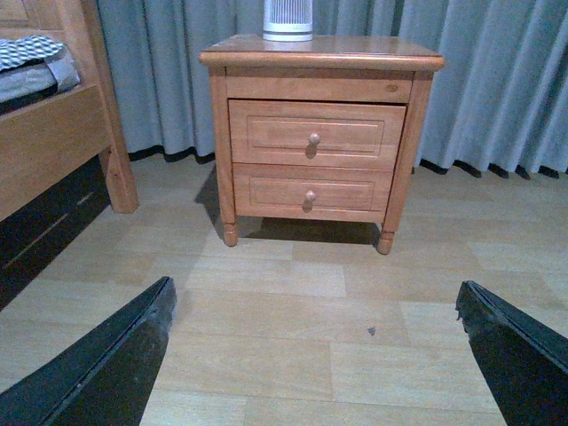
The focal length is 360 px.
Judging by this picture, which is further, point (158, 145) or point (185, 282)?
point (158, 145)

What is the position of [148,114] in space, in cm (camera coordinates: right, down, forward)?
(-47.1, -36.3, 123.0)

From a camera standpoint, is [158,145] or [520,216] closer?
[520,216]

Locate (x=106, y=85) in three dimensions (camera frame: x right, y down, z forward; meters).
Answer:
(-0.444, -0.331, 0.878)

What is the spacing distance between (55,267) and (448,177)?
132.2cm

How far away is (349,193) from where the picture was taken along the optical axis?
32.17 inches

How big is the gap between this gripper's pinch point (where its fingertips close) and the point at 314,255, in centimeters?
83.9

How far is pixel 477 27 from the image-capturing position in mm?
1033

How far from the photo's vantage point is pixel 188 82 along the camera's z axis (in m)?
1.169

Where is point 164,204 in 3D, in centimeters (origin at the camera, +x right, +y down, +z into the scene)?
(-39.0, -4.5, 116.0)

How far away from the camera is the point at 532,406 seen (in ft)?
0.248

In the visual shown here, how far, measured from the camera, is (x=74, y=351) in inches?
2.71

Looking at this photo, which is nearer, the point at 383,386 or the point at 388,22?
the point at 383,386

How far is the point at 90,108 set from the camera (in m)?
0.841

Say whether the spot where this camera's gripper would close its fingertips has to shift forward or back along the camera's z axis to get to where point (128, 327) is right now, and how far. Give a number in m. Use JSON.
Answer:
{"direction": "back", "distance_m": 0.025}

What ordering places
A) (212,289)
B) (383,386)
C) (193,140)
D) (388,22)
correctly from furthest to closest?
(193,140), (388,22), (212,289), (383,386)

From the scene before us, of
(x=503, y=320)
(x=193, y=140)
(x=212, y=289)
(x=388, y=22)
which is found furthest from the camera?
(x=193, y=140)

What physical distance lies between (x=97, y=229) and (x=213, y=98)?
0.578 meters

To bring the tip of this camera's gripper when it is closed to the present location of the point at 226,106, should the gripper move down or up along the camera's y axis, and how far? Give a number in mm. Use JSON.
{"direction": "up", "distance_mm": 253}

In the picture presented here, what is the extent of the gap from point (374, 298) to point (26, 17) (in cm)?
100.1

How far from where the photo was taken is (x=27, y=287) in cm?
82.2

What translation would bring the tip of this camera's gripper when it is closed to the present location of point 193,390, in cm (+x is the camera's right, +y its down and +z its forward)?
(-16.5, 27.6, 50.4)

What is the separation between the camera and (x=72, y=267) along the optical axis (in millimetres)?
887

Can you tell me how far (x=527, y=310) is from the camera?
0.783 metres

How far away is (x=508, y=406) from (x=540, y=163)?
4.879ft

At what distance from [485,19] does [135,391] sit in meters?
1.269

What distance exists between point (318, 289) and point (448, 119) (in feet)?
2.551
